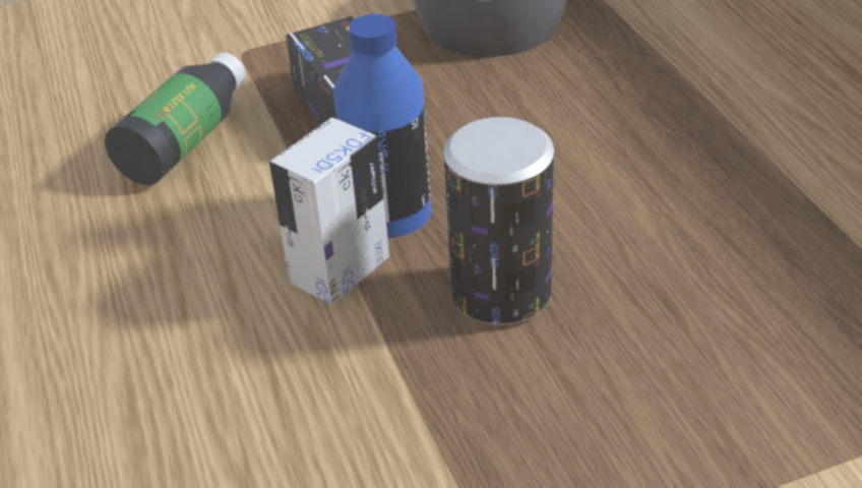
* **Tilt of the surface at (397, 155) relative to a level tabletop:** 90 deg
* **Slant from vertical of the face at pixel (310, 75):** 1 deg
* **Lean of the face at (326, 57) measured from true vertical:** 90 deg
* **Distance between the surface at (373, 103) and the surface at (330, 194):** 0.07 m
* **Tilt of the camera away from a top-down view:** 50 deg
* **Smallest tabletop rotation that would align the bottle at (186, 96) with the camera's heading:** 29 deg
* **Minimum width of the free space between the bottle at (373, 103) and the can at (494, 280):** 0.06 m
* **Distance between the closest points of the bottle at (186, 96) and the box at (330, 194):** 0.15 m
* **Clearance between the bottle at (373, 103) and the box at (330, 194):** 0.01 m
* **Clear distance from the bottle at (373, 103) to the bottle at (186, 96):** 0.14 m
